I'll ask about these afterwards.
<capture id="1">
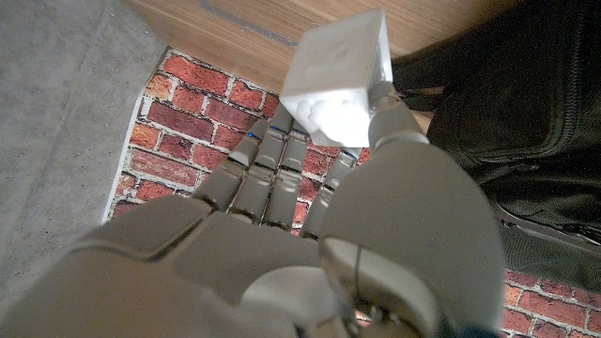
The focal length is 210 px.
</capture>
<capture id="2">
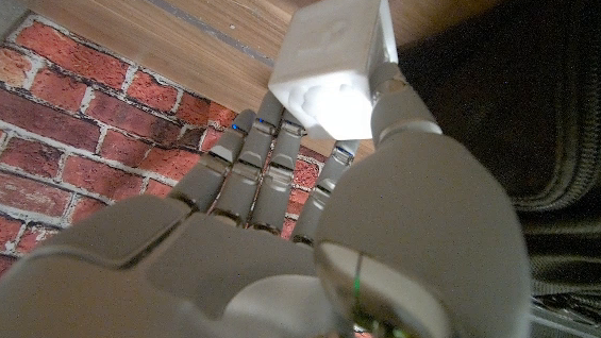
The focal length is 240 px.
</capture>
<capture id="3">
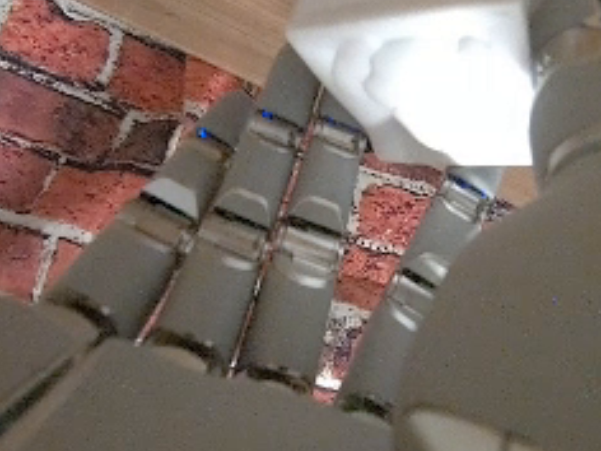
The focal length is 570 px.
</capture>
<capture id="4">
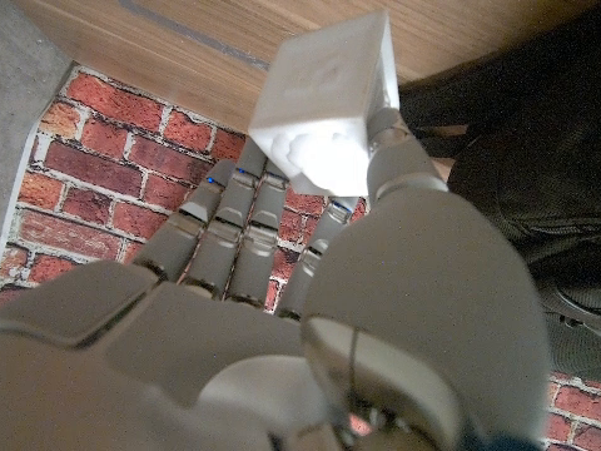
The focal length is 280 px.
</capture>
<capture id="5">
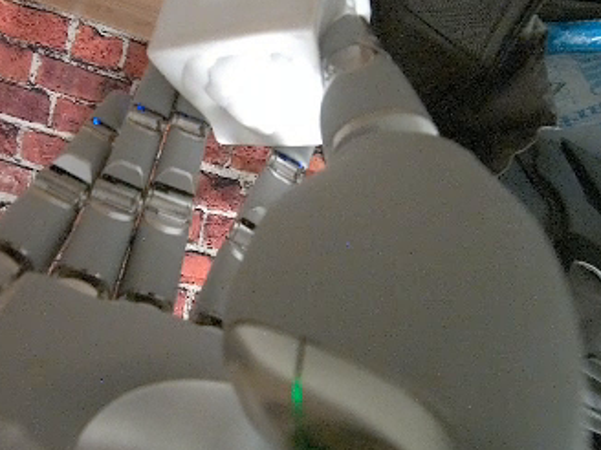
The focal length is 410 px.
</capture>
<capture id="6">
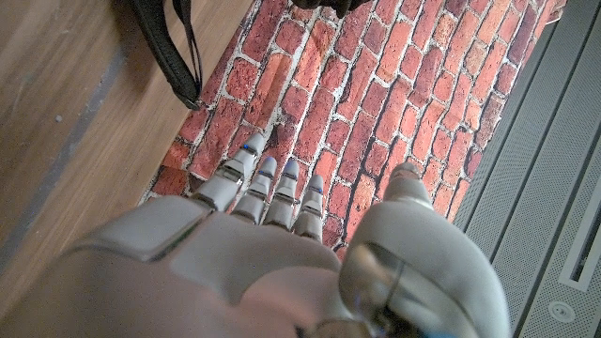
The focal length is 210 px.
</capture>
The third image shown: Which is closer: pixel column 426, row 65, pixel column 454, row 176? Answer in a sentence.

Pixel column 426, row 65 and pixel column 454, row 176 differ in depth, and the closer of them is pixel column 426, row 65.

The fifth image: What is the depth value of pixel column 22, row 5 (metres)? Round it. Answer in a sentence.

Seen from the camera, pixel column 22, row 5 lies at a depth of 0.62 m.

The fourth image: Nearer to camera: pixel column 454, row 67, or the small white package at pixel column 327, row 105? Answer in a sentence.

Comparing how far pixel column 454, row 67 and the small white package at pixel column 327, row 105 are from the camera, the nearer is the small white package at pixel column 327, row 105.

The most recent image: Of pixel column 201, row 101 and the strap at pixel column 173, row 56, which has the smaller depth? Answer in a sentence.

Checking pixel column 201, row 101 against the strap at pixel column 173, row 56, the one with less depth is the strap at pixel column 173, row 56.

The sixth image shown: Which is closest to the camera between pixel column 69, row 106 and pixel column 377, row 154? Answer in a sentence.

Out of pixel column 69, row 106 and pixel column 377, row 154, closest to the camera is pixel column 69, row 106.

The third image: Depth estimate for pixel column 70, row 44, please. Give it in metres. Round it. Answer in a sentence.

The range from the camera to pixel column 70, row 44 is 0.57 m.

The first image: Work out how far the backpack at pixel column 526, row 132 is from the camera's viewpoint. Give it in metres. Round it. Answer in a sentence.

The photo places the backpack at pixel column 526, row 132 at a depth of 0.14 m.

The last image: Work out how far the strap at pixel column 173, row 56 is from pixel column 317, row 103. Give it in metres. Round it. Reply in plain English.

Straight-line distance, the strap at pixel column 173, row 56 to pixel column 317, row 103: 0.38 m.

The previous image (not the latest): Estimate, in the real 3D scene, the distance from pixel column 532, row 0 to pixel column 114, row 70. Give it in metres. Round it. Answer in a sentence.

Pixel column 114, row 70 lies at a distance from pixel column 532, row 0 of about 0.69 m.

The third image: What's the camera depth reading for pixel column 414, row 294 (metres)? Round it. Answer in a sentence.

In camera coordinates, pixel column 414, row 294 has a depth of 0.13 m.

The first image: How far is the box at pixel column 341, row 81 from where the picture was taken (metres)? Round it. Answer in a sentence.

The photo places the box at pixel column 341, row 81 at a depth of 0.10 m.

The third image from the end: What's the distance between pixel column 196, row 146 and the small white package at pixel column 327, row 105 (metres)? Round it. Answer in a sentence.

As the crow flies, pixel column 196, row 146 to the small white package at pixel column 327, row 105 is 0.55 m.

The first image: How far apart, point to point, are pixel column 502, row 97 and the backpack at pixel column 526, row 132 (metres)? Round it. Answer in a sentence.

The 3D distance between pixel column 502, row 97 and the backpack at pixel column 526, row 132 comes to 0.03 m.

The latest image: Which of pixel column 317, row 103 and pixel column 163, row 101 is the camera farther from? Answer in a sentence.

From the camera's viewpoint, the farther of pixel column 317, row 103 and pixel column 163, row 101 is pixel column 317, row 103.

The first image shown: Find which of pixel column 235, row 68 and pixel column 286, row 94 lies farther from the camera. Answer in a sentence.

Depth comparison of pixel column 235, row 68 and pixel column 286, row 94: the farther is pixel column 235, row 68.

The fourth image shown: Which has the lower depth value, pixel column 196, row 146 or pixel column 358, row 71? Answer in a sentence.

Between pixel column 196, row 146 and pixel column 358, row 71, the one that comes first in depth is pixel column 358, row 71.

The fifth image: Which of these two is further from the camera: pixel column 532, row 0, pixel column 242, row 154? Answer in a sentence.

Comparing pixel column 532, row 0 with pixel column 242, row 154, the object at greater depth is pixel column 242, row 154.

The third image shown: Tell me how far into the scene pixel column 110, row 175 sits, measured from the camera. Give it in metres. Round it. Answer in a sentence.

In camera coordinates, pixel column 110, row 175 has a depth of 0.54 m.

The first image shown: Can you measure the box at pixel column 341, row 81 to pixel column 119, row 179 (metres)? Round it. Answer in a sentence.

In the real scene, the box at pixel column 341, row 81 and pixel column 119, row 179 are separated by 0.73 m, point to point.

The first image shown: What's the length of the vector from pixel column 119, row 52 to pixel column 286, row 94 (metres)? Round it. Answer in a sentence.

distance from pixel column 119, row 52 to pixel column 286, row 94 is roughly 0.58 m

